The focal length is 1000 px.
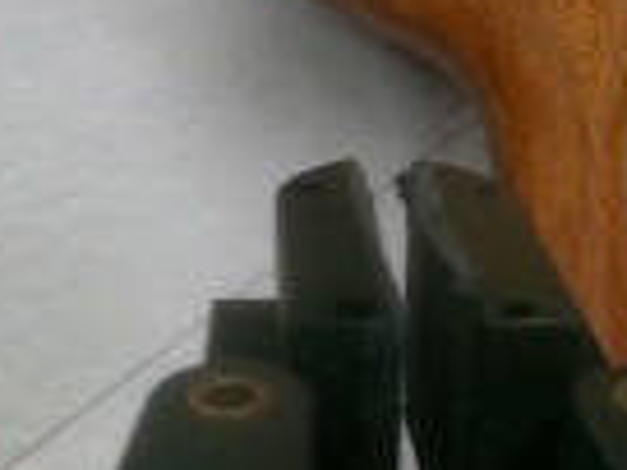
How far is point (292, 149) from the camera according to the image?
151 millimetres

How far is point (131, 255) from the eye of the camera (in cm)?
14.5

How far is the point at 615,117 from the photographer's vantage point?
0.12 m

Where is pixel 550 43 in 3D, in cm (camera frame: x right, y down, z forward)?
(2.9, -2.3, 12.4)

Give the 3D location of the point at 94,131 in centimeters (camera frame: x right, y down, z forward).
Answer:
(-3.2, -1.5, 14.8)

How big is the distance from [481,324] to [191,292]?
0.231 feet

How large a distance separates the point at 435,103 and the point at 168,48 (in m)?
0.04

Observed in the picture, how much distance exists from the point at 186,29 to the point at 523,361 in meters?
0.09

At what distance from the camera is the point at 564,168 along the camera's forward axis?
117 mm

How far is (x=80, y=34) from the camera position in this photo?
15.2 cm

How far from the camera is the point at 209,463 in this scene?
7.0cm

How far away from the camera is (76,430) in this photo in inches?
5.43

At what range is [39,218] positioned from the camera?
0.474ft

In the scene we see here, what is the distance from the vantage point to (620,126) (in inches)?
4.81

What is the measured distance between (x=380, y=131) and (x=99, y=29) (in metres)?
0.04

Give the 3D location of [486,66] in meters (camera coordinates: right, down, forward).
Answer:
(0.021, -0.020, 0.125)

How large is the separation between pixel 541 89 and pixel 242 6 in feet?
0.17
